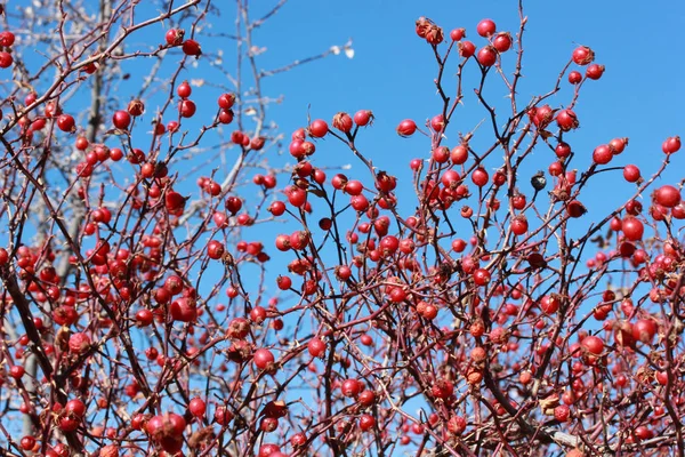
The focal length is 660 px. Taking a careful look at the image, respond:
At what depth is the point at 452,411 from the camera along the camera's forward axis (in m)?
2.43

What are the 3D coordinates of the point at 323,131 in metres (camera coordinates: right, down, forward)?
(-0.07, -0.35, 2.40)

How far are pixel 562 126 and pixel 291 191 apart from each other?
1.01 metres

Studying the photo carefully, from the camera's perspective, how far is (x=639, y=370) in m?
2.30

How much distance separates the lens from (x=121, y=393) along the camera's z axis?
3.92 metres

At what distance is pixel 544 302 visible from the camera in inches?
96.0

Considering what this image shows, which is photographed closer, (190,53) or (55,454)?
(55,454)

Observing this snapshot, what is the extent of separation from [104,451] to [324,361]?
82cm

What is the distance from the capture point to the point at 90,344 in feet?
8.06

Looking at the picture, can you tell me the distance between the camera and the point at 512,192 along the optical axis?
2424mm

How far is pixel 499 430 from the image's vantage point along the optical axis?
6.68ft

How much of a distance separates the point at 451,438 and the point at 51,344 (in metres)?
2.44

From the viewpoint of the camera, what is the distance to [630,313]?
7.97ft

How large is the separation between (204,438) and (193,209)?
5.04 meters

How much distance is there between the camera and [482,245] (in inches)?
99.1

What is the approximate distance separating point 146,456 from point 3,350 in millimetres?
1064

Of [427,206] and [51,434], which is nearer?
[427,206]

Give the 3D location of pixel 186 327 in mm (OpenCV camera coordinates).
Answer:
(-589, 373, 2490)

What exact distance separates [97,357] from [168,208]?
1.20 m

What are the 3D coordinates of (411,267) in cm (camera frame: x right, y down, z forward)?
(31, 18, 296)

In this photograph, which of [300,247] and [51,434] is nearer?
[300,247]
